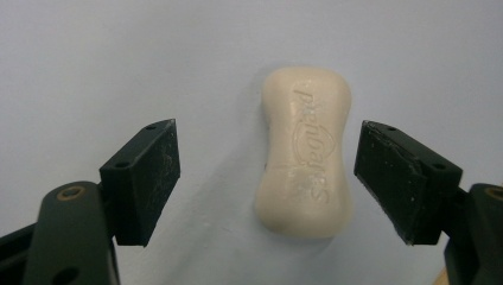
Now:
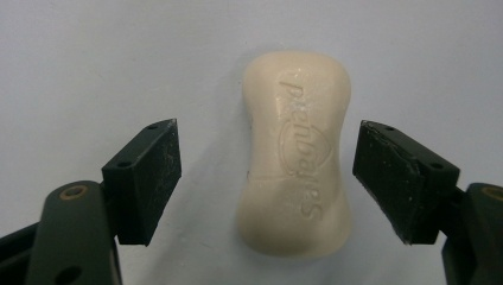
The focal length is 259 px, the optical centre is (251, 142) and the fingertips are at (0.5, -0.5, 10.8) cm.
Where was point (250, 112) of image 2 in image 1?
[269, 115]
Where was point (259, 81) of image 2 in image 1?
[277, 89]
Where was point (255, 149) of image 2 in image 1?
[272, 144]
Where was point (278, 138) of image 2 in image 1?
[292, 135]
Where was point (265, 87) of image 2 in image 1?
[281, 94]
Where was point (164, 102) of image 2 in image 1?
[193, 107]
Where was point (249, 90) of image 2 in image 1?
[268, 97]
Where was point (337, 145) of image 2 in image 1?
[340, 142]
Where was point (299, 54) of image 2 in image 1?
[309, 68]
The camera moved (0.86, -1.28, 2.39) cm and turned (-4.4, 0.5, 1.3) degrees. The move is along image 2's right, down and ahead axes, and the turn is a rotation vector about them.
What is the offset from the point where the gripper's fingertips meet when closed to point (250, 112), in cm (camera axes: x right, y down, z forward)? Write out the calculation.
In image 1: (269, 115)
Lens distortion: small
With the camera's turn undone = (269, 115) rotated by (4.4, -0.5, -1.3) degrees = (266, 94)
Parallax in y = 94 − 112 = -18 px
Pixels from centre = 94 − 142 = -48 px
Depth = (focal length × move down − pixels from centre × move ahead) / parallax = (259 × (-1.28) − (-48) × 2.39) / (-18) = (-331.52 − (-114.72)) / (-18) = -216.8 / (-18) = 12.0 cm
Right of the camera = (x − centre x) × depth / focal length = (250 − 251) × 12.0 / 259 = 0.0 cm
Down from the camera = (y − centre y) × depth / focal length = (112 − 142) × 12.0 / 259 = -1.4 cm
From the fingertips = (right, down, depth) − fingertips = (0.0, -1.4, 12.0) − (0.5, -0.5, 10.8) = (-0.5, -0.9, 1.2) cm
Between the fingers? no
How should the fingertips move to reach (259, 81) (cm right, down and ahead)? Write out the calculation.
In image 1: (277, 89)
Lens distortion: small
With the camera's turn undone = (277, 89) rotated by (4.4, -0.5, -1.3) degrees = (274, 67)
Parallax in x = 274 − 259 = 15 px
Pixels from centre = 274 − 251 = 23 px
Depth = (focal length × move right − pixels from centre × move ahead) / parallax = (259 × 0.86 − 23 × 2.39) / 15 = (222.74 − 54.97) / 15 = 167.77 / 15 = 11.2 cm
Right of the camera = (x − centre x) × depth / focal length = (259 − 251) × 11.2 / 259 = 0.3 cm
Down from the camera = (y − centre y) × depth / focal length = (81 − 142) × 11.2 / 259 = -2.6 cm
From the fingertips = (right, down, depth) − fingertips = (0.3, -2.6, 11.2) − (0.5, -0.5, 10.8) = (-0.2, -2.1, 0.4) cm
Between the fingers? no
